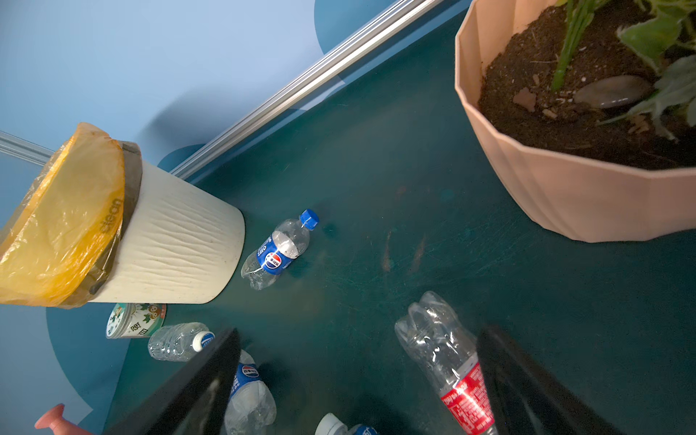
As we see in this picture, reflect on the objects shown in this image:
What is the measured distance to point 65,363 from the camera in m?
0.586

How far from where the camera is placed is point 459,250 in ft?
0.970

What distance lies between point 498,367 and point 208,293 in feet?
1.834

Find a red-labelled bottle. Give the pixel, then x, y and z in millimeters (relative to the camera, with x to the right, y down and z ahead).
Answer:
(448,361), at (88, 128, 214)

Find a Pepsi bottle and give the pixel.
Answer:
(280, 250)

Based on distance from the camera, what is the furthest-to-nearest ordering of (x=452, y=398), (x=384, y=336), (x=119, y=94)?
(x=119, y=94)
(x=384, y=336)
(x=452, y=398)

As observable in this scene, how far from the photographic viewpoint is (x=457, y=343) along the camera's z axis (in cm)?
21.8

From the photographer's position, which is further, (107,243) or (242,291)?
(242,291)

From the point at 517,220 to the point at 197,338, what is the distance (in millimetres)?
534

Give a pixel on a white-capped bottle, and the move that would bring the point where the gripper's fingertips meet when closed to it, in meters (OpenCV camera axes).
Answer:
(177,341), offset (-0.317, 0.180, 0.351)

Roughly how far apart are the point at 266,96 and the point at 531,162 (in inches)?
21.92

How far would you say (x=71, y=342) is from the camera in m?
0.602

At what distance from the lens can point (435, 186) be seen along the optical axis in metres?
0.341

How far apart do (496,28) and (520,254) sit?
0.205 metres

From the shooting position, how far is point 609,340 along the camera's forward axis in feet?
0.677

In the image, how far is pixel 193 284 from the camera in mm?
472

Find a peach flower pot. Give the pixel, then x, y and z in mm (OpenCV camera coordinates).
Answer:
(564, 196), at (134, -5, 151)

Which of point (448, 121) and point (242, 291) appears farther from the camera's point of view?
point (242, 291)

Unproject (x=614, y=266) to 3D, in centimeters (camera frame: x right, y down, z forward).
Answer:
(24.1, 5.1, 22.0)

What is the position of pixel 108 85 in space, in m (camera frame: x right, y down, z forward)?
(-0.514, -0.241, 0.522)

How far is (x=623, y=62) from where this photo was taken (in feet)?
0.561
